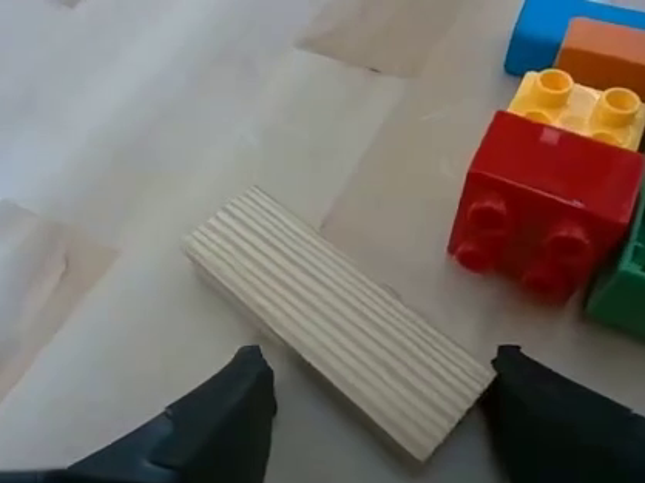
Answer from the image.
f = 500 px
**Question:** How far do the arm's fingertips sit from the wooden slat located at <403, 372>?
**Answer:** 9 mm

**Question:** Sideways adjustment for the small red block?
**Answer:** right by 31 mm

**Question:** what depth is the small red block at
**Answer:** 97 mm

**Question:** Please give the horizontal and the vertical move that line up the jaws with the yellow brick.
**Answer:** right by 53 mm and up by 53 mm

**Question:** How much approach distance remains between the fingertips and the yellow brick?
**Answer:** 27 mm

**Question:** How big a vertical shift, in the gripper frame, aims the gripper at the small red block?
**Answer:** up by 40 mm

